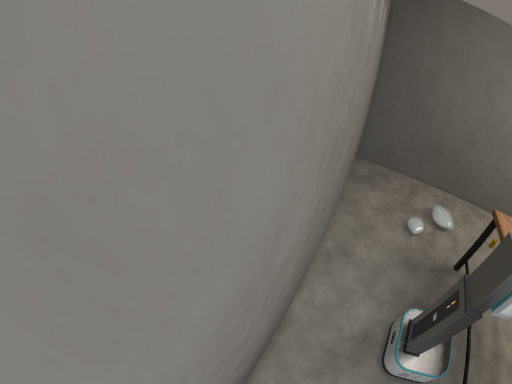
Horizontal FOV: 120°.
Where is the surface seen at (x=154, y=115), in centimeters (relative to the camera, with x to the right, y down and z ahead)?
(-3.2, -2.4, 7.0)

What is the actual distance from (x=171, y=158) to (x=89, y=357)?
0.300ft

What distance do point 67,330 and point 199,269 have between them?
86 mm

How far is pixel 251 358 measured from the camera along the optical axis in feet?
2.405

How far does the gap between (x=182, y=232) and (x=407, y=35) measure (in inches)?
130.82

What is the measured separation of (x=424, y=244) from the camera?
2169mm

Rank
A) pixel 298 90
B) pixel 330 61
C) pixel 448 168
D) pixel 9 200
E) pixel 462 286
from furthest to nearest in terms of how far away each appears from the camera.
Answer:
pixel 448 168 > pixel 462 286 > pixel 330 61 > pixel 298 90 > pixel 9 200

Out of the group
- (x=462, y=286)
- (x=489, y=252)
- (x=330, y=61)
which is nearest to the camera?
(x=330, y=61)

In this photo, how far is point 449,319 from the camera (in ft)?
2.847

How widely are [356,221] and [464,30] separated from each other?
270.7cm

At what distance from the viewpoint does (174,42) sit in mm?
64

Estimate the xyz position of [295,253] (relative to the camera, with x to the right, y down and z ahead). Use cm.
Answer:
(9.3, 14.5, 55.9)

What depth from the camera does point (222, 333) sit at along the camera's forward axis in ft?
0.787

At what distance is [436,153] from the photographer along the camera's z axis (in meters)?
2.718

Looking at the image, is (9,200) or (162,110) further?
(162,110)

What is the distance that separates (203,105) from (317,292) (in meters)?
1.969

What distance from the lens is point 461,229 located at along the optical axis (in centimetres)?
233.1

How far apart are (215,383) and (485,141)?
149.02 inches

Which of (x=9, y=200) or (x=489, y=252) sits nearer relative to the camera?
(x=9, y=200)

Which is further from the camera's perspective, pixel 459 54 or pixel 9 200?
pixel 459 54

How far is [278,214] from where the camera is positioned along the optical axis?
26.3 cm

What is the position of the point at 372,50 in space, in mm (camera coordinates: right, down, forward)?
(478, -581, 810)

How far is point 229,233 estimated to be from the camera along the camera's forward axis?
0.522 ft
